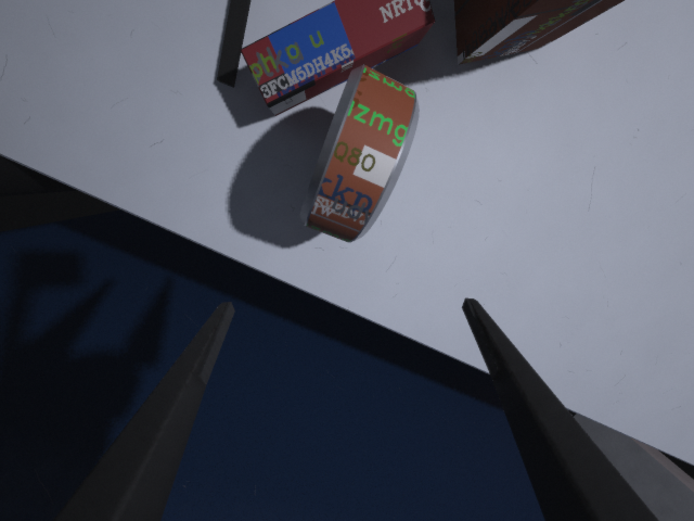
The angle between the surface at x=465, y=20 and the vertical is 0°.
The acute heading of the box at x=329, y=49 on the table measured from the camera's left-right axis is 24°.
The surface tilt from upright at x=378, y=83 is 40°.
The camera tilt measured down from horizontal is 72°.
